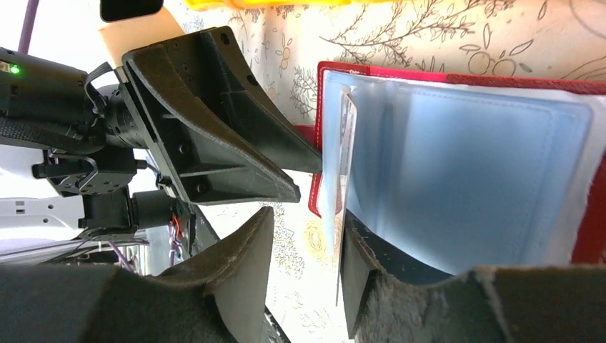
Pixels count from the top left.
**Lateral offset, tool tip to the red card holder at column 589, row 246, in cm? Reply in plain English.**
9.4 centimetres right, roughly.

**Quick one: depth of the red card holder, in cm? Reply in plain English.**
I'd estimate 10.1 centimetres.

